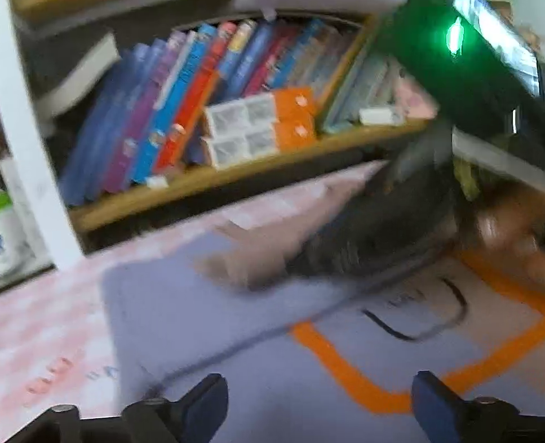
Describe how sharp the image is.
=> Soft and blurry overall
Where along the depth axis is point x=147, y=271, counting from the camera? A rough figure will do. Spell it out.
=> Three hundred thirty-seven millimetres.
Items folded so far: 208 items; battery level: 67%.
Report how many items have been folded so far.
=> So far, 208 items have been folded.
What is the depth separation between the spot @ x=219, y=318 and point x=122, y=279, the farther of the two? A rough figure will do. Spell it out.
=> Seventy-three millimetres.
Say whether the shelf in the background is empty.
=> No, the shelf has books on it.
Which object has the greater depth, point x=236, y=286 or point x=522, y=368?
=> Point x=236, y=286.
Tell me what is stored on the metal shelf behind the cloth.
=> The shelf looks wooden rather than metal, and it holds a row of books.
Please compare the white post @ x=16, y=76 and the spot @ x=179, y=308 and say which is nearer to the camera.
=> The spot @ x=179, y=308.
